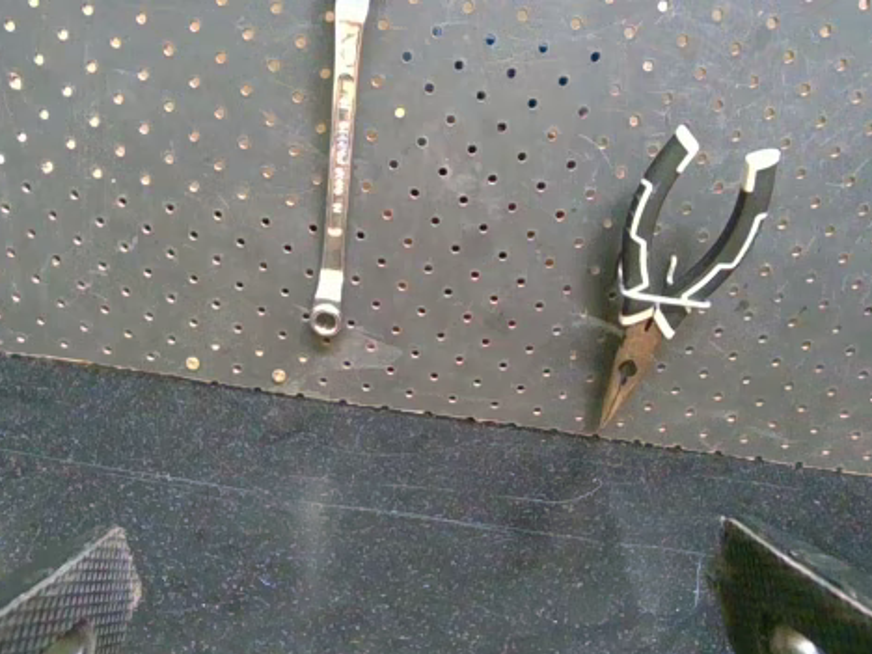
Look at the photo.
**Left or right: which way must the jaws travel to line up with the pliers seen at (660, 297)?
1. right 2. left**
1

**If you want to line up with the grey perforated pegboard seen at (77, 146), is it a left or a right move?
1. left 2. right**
1

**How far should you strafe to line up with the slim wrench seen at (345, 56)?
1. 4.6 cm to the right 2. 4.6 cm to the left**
2

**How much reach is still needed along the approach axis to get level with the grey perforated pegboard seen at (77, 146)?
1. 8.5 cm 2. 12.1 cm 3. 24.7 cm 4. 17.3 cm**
3

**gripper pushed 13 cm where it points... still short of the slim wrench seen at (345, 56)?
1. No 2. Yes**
2

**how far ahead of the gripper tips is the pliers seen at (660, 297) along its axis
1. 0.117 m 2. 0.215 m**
2

